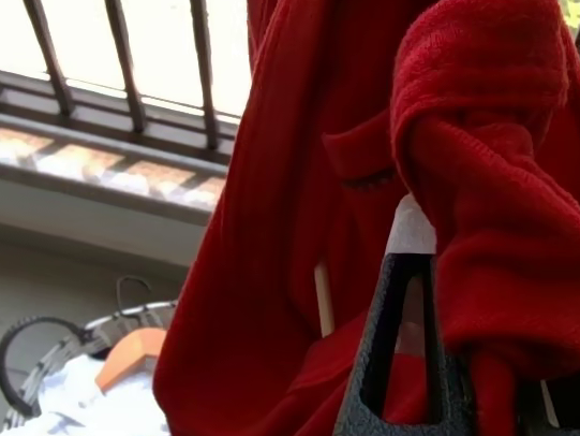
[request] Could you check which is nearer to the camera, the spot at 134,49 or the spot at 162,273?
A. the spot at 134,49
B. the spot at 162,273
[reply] A. the spot at 134,49
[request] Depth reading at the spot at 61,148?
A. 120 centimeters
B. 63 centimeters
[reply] A. 120 centimeters
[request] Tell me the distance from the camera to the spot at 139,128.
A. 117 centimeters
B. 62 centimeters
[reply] A. 117 centimeters
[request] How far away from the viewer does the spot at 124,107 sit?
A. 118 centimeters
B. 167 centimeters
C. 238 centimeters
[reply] A. 118 centimeters
